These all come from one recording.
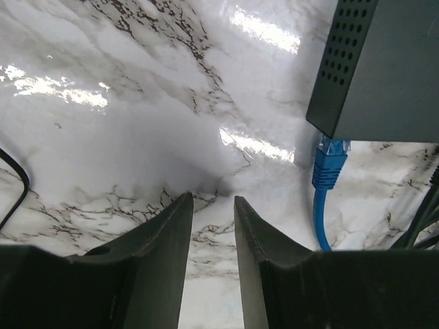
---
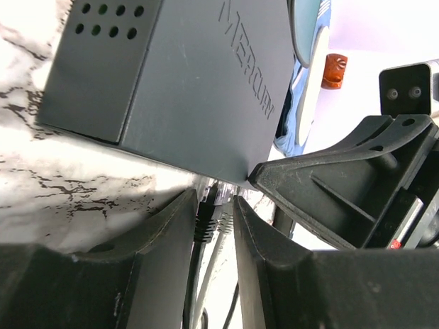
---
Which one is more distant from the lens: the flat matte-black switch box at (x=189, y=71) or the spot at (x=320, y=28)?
Of the flat matte-black switch box at (x=189, y=71) and the spot at (x=320, y=28), the one farther from the camera is the spot at (x=320, y=28).
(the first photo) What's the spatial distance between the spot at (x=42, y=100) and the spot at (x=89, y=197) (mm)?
The segment joining the spot at (x=42, y=100) and the spot at (x=89, y=197) has a length of 51 mm.
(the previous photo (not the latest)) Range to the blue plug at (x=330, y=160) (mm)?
The camera sees the blue plug at (x=330, y=160) at a depth of 138 mm.
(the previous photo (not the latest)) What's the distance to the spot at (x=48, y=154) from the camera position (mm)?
Looking through the camera, the spot at (x=48, y=154) is about 125 mm away.
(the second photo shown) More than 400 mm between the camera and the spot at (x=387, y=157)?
No.
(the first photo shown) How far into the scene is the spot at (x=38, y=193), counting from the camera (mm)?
In camera coordinates, the spot at (x=38, y=193) has a depth of 133 mm.
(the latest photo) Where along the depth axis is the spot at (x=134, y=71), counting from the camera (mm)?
In camera coordinates, the spot at (x=134, y=71) has a depth of 54 mm.
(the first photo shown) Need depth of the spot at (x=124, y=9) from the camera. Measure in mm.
The camera sees the spot at (x=124, y=9) at a depth of 103 mm.
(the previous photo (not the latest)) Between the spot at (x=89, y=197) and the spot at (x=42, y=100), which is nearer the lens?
The spot at (x=42, y=100) and the spot at (x=89, y=197) differ in depth, and the closer of them is the spot at (x=42, y=100).
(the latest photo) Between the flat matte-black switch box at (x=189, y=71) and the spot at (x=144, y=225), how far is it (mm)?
The vector from the spot at (x=144, y=225) to the flat matte-black switch box at (x=189, y=71) has a length of 57 mm.
